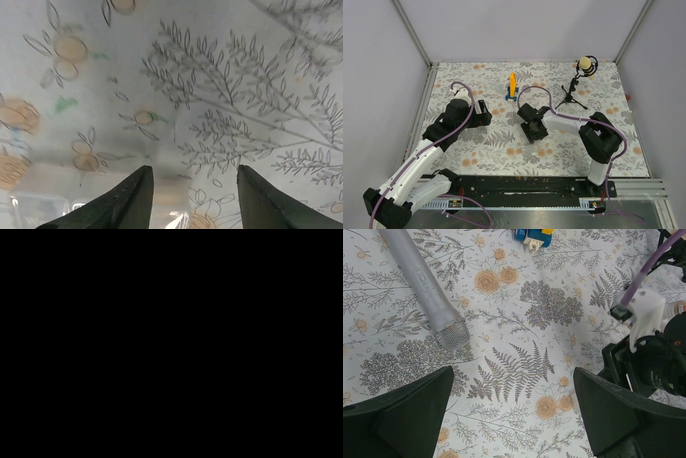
Question: In which lateral direction, left or right, does the colourless jar at (173, 223) sit relative to the gripper?
Answer: Left

